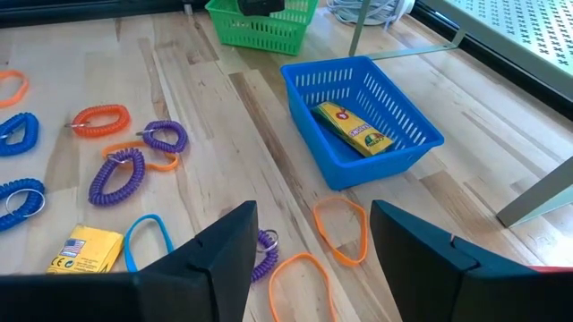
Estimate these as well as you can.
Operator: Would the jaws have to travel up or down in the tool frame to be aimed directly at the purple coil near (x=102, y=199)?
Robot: Down
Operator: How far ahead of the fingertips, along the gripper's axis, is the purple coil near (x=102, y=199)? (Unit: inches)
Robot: Approx. 5.0 inches
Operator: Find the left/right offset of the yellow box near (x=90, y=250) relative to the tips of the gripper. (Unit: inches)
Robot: Left by 6.4 inches
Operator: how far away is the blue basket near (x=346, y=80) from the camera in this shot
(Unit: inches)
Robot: Approx. 14.3 inches
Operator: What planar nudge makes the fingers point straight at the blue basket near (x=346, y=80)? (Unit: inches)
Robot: Right by 2.2 inches and up by 0.8 inches
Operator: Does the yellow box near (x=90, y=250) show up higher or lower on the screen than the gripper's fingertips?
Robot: Lower
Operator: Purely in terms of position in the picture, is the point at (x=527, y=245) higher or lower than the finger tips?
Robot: Lower
